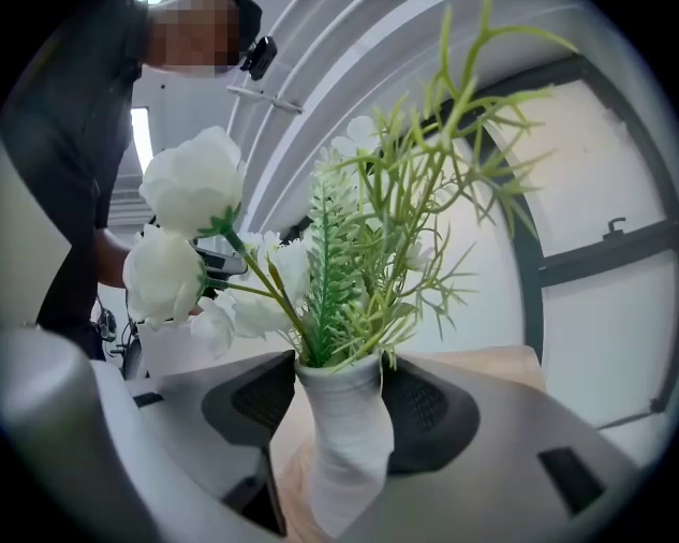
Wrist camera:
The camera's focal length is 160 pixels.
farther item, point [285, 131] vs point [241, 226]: Point [241, 226].
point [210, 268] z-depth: 222 mm.
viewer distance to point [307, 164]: 975 mm.
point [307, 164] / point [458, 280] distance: 1126 mm.
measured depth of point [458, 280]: 648 mm.
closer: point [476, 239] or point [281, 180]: Point [476, 239].
